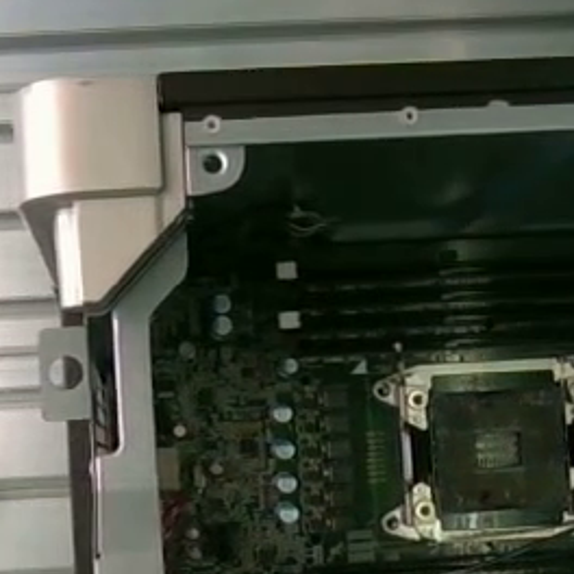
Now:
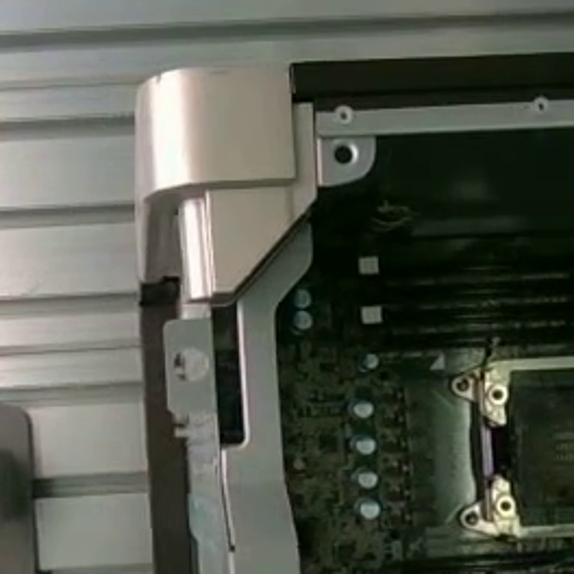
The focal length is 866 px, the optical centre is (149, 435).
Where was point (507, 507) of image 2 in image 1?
[427, 512]
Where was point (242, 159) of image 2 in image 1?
[110, 169]
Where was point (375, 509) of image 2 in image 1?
[294, 514]
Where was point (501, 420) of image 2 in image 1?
[421, 425]
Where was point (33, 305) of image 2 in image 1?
out of view
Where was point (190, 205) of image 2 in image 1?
[62, 214]
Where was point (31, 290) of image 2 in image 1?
out of view
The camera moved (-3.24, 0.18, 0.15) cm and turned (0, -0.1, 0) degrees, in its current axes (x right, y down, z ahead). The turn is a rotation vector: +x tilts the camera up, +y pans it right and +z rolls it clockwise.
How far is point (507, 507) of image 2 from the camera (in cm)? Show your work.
Same point in image 1: (427, 512)
Lens distortion: small
Corrected for the turn = (427, 512) rotated by (0, 0.1, 0) degrees = (429, 512)
Disparity in x = 429 - 507 = -78 px
Pixels from centre = 429 - 149 = 280 px
Depth = (focal length · move right - pixels from centre · move ahead) / disparity = (866 · (-3.24) - 280 · 0.15) / (-78) = (-2805.84 - 42) / (-78) = -2847.84 / (-78) = 36.5 cm
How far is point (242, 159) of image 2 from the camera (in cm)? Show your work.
Same point in image 1: (110, 169)
Lens distortion: small
Corrected for the turn = (110, 169) rotated by (0, 0.1, 0) degrees = (112, 169)
Disparity in x = 112 - 242 = -130 px
Pixels from centre = 112 - 149 = -37 px
Depth = (focal length · move right - pixels from centre · move ahead) / disparity = (866 · (-3.24) - (-37) · 0.15) / (-130) = (-2805.84 - (-5.55)) / (-130) = -2800.29 / (-130) = 21.5 cm
